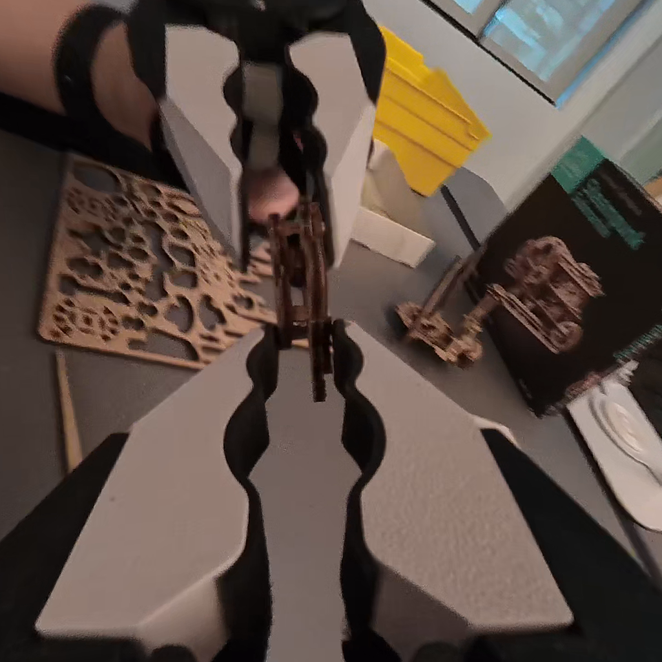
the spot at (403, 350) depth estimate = 42 cm.
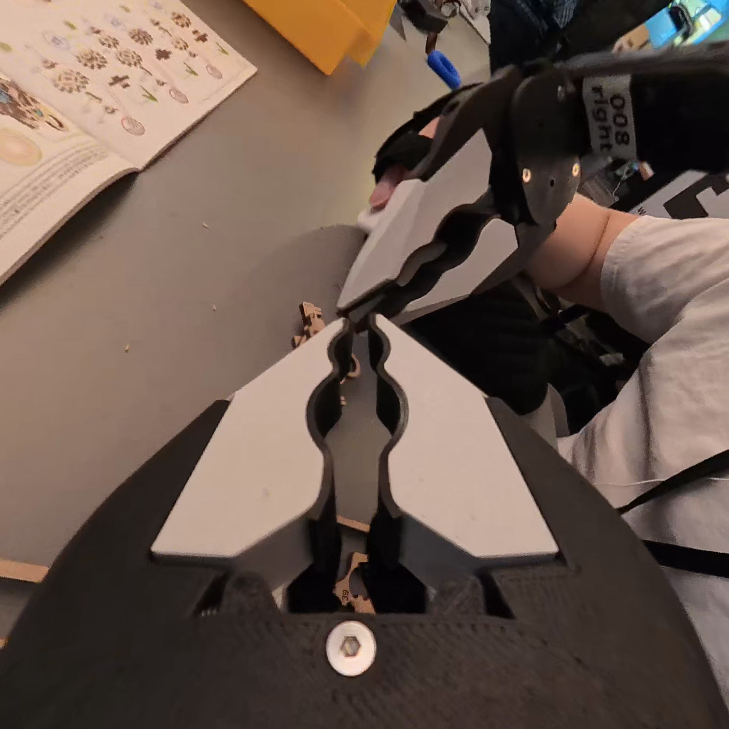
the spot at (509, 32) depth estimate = 161 cm.
